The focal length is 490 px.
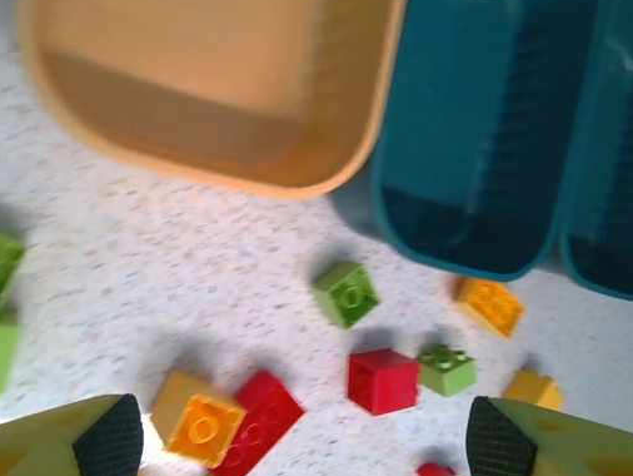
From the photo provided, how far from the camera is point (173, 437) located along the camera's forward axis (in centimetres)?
23.4

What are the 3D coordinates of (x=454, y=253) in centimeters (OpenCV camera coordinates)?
(10.2, 1.2, 36.4)

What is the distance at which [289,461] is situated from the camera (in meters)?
0.32

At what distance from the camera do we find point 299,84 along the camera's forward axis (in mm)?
292

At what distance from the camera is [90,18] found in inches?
9.09

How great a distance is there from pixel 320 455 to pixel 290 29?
278 mm

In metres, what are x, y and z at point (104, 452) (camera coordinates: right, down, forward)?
(-0.034, 0.035, 0.077)

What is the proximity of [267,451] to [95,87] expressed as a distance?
0.22 meters

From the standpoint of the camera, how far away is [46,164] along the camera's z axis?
0.756 feet

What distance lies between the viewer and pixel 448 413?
1.308 feet

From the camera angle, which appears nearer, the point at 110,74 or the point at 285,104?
the point at 110,74

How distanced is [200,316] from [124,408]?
199 mm

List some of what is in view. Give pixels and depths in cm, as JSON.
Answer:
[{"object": "yellow brick", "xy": [203, 425], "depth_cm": 24.5}, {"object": "red brick", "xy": [383, 380], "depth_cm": 31.6}]

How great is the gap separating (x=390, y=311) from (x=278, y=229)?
0.11 meters

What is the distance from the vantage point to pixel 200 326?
280 mm

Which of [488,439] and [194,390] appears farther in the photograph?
[194,390]

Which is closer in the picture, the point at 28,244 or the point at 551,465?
the point at 551,465

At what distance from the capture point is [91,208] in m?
0.24
